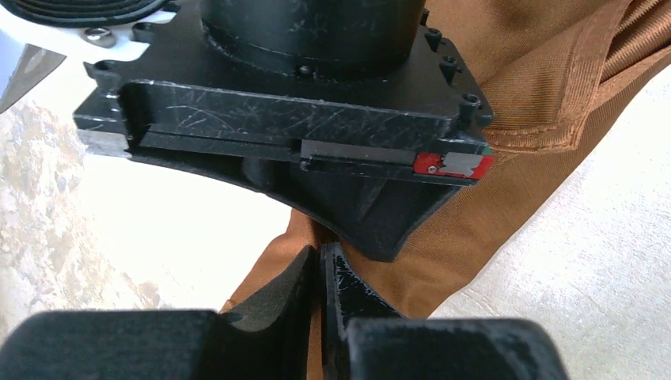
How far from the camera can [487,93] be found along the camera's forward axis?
0.12m

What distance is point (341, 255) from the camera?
0.13 m

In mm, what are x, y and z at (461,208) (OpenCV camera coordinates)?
(56, 7, 156)

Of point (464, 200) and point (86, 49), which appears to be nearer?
point (86, 49)

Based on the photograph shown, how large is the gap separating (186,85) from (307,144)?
2.9 cm

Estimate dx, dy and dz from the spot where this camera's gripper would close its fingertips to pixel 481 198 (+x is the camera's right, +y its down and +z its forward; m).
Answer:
(0.071, -0.023, 0.005)

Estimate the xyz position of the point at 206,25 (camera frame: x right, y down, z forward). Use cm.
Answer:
(-3.1, -3.9, 7.8)

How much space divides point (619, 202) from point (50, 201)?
35.4 cm

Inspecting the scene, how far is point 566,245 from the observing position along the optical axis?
0.502 feet

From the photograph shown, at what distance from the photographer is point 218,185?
0.20 m

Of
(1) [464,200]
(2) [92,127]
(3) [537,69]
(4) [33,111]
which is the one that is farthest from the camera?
(4) [33,111]

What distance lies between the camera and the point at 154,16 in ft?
0.28

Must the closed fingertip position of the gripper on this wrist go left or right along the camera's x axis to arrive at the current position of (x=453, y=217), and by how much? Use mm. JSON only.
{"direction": "right", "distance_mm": 60}

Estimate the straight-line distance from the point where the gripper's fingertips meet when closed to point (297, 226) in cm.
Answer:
1.8

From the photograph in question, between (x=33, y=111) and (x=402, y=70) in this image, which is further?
(x=33, y=111)

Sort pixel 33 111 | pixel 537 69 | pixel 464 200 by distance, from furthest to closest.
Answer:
pixel 33 111, pixel 464 200, pixel 537 69

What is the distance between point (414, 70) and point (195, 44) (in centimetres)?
5.2

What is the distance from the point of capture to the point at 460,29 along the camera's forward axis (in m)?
0.15

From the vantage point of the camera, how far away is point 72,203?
245mm

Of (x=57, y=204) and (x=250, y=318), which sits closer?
(x=250, y=318)

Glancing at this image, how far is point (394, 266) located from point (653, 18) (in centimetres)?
12.5

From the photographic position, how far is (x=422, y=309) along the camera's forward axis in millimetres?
169

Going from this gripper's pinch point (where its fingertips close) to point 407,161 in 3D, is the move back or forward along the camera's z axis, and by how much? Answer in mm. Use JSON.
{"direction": "back", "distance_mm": 62}

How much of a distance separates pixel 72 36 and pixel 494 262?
17.4 cm

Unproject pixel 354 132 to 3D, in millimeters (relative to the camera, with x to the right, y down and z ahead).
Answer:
(3, -13, 75)

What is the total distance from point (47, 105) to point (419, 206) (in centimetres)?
27.2

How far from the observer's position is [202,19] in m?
0.08
